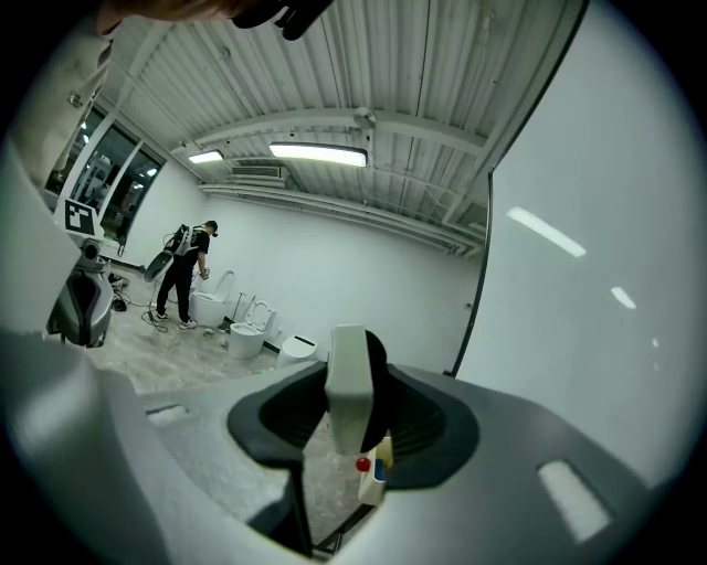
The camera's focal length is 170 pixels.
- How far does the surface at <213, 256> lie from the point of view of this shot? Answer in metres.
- ~2.987m.
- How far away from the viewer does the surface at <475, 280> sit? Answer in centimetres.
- ~237.1cm.
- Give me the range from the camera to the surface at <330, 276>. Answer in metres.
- ~2.622m.
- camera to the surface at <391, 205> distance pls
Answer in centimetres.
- ~251.9cm.
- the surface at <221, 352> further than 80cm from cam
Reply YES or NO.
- YES.
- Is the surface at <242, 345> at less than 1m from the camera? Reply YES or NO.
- NO.
